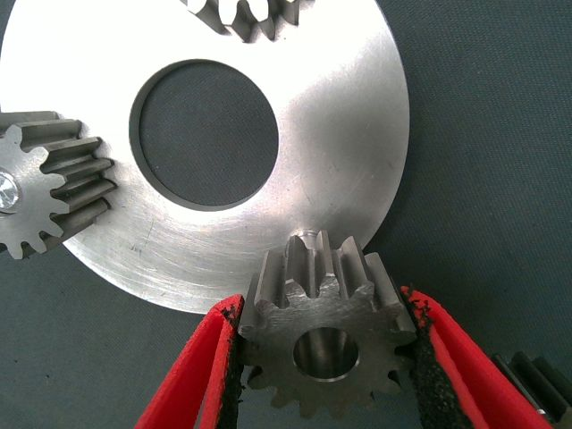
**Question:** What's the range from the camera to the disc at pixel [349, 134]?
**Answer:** Approximately 4.5 inches.

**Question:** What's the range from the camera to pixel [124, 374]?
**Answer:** Approximately 6.1 inches.

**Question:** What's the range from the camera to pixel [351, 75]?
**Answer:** Approximately 4.3 inches.

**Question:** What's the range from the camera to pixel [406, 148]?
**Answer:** Approximately 4.6 inches.

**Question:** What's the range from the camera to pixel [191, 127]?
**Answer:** Approximately 4.7 inches.

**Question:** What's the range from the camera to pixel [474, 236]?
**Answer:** Approximately 5.3 inches.

